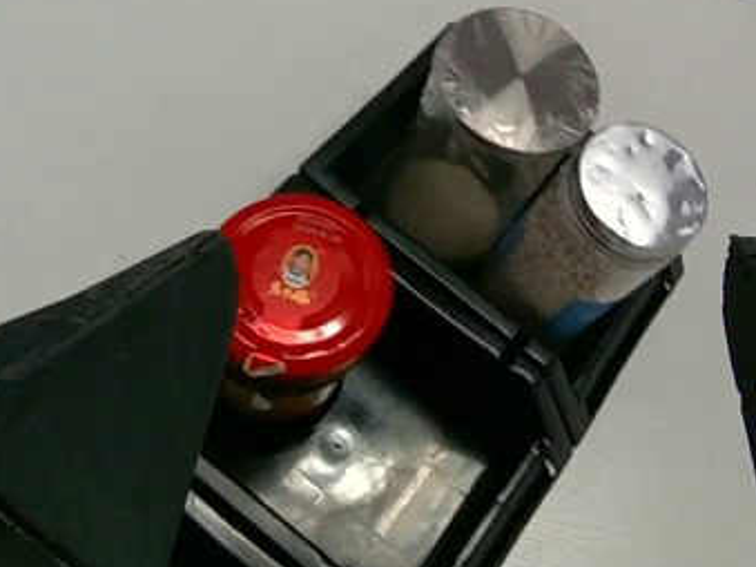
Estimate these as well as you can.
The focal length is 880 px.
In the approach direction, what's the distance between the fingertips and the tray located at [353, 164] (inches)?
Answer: 6.9 inches.
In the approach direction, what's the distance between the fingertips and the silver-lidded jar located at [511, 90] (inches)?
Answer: 6.1 inches.
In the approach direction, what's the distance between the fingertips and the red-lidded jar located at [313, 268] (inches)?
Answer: 3.1 inches.
